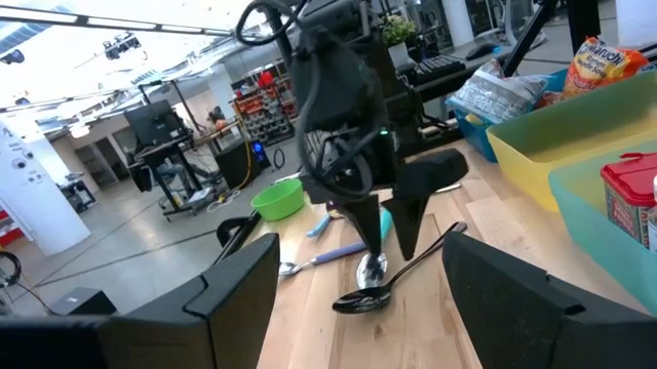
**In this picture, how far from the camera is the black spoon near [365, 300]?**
0.35 m.

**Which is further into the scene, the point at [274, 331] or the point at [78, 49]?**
The point at [78, 49].

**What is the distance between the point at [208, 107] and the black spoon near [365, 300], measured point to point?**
5.25 m.

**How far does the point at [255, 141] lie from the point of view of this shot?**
4.71 m.

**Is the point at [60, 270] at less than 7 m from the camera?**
Yes.

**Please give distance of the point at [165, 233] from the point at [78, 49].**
3.09 m.

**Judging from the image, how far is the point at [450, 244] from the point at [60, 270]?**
5.20 m.

